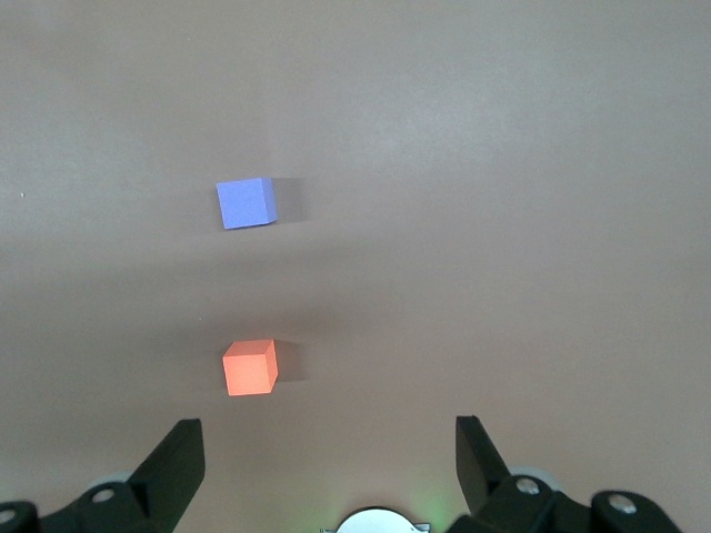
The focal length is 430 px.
Would a 2 inches slot accommodate the small light sky-blue matte cube widthwise?
[1] No
[2] Yes
[1]
Give your best guess for how wide the orange block is.
[1] 5.5 inches
[2] 2.9 inches
[2]
Tell me the distance between the camera and the small light sky-blue matte cube.
[1] 10.1 inches
[2] 48.7 inches
[3] 22.1 inches
[3]
What is the true 3D distance from the small light sky-blue matte cube at <248, 204> to the orange block at <250, 360>?
[1] 4.3 inches
[2] 8.7 inches
[2]
